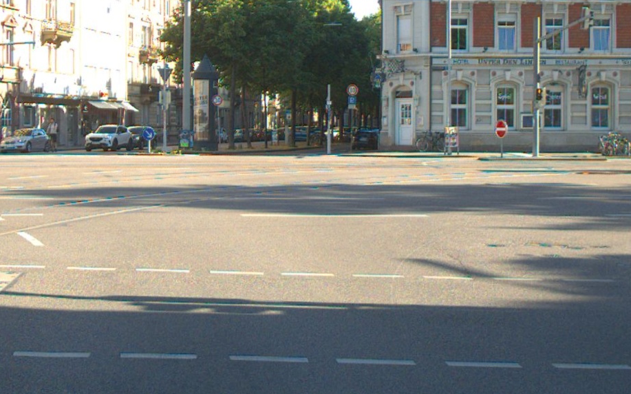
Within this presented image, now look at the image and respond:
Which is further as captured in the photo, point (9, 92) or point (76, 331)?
point (9, 92)

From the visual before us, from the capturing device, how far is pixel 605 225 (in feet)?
54.0

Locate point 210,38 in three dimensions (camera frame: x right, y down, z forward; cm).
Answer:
(-641, -932, 6785)

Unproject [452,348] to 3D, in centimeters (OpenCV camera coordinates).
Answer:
(92, 98, 781)

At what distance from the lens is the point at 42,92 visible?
77.0 meters

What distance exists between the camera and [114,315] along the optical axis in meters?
8.27

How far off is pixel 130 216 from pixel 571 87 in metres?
46.5

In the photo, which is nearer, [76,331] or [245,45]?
[76,331]

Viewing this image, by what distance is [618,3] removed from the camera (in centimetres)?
5960

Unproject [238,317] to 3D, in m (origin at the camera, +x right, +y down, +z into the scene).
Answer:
(-0.58, 0.86, 8.38)

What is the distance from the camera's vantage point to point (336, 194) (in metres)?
21.1

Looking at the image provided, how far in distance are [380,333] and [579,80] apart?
53.5 meters

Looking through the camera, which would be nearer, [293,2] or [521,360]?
[521,360]

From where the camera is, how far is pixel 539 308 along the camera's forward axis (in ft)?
31.0

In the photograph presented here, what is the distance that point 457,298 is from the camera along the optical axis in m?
9.80

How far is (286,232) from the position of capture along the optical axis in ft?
47.2

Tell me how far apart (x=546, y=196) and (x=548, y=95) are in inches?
1310

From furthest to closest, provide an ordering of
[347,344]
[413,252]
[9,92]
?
1. [9,92]
2. [413,252]
3. [347,344]

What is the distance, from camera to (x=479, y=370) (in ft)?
23.0

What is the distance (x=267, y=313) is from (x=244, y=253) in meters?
3.58

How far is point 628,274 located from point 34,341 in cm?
662

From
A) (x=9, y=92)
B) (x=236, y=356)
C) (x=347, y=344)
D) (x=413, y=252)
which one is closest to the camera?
(x=236, y=356)

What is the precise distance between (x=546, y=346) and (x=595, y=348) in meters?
0.33
